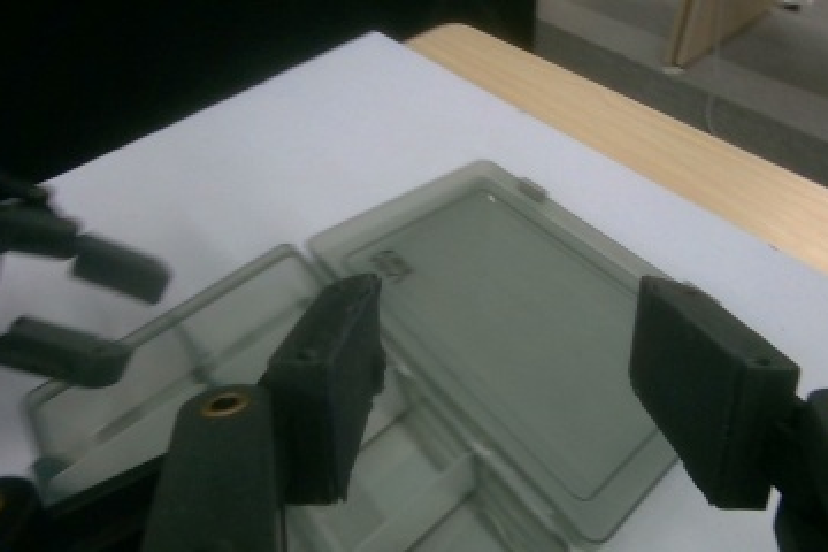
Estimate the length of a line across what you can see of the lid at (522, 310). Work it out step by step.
Actual size ~ 21.6 cm
Edges: (407, 195), (672, 460)
Size in pixels = sqrt((672 - 407)**2 + (460 - 195)**2) = 375 px
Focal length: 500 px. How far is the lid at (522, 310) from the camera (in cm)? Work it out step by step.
Depth = focal length * actual size / size in pixels = 500 * 21.6 / 375 = 28.8 cm
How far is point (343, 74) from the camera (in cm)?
43.4
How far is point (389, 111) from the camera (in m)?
0.40
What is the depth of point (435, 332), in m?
0.27
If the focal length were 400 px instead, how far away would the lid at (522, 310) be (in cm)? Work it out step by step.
Depth = focal length * actual size / size in pixels = 400 * 21.6 / 375 = 23.0 cm
